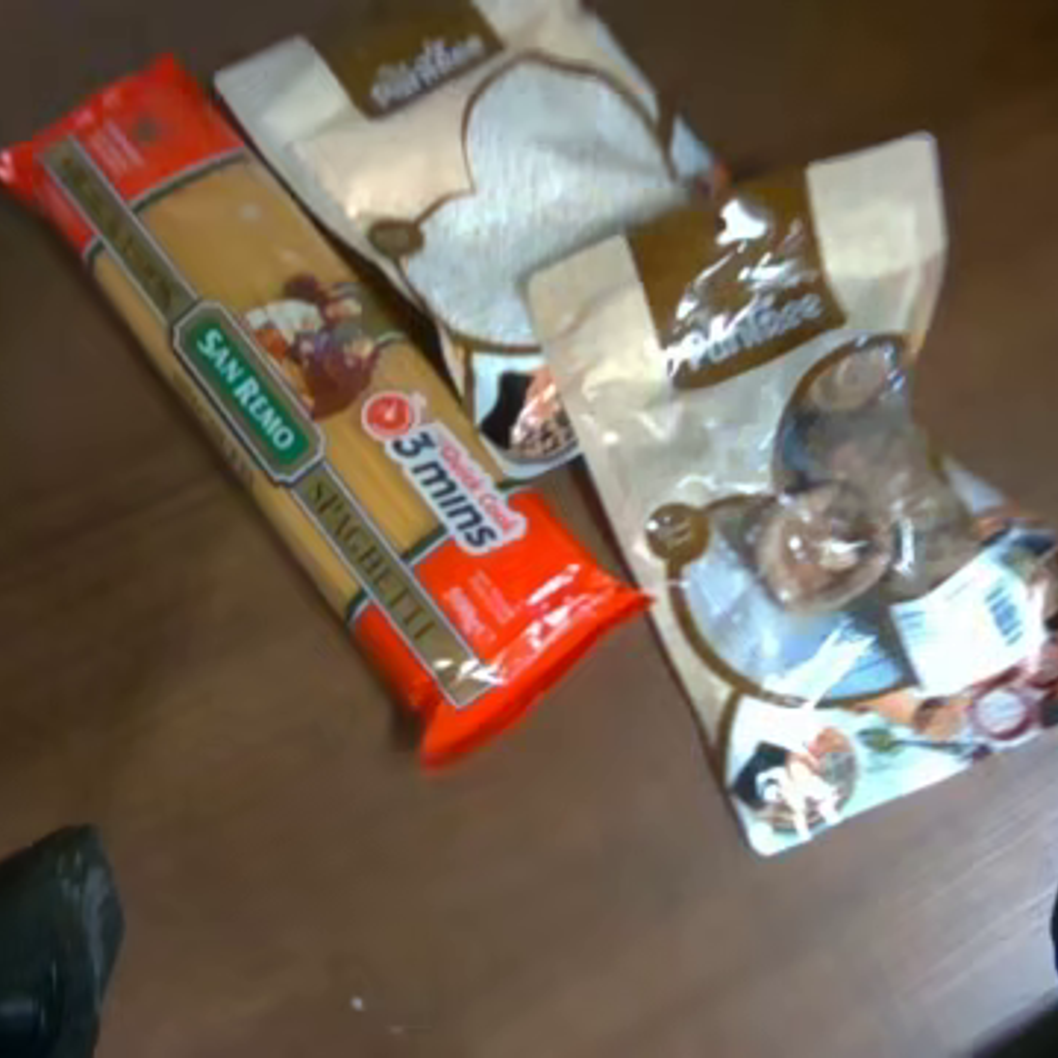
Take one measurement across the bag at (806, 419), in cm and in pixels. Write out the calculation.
Physical size ≈ 22.2 cm
Edge pixels: (721, 204), (946, 773)
Size in pixels = √((946 − 721)² + (773 − 204)²) = 612 px
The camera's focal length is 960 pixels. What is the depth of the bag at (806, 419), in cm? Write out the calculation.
Depth = focal length × physical size / size in pixels = 960 × 22.2 / 612 = 34.8 cm
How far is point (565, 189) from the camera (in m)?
0.392
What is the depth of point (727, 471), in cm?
34.8
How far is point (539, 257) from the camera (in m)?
0.387
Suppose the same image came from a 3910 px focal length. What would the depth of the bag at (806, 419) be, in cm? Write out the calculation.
Depth = focal length × physical size / size in pixels = 3910 × 22.2 / 612 = 141.8 cm
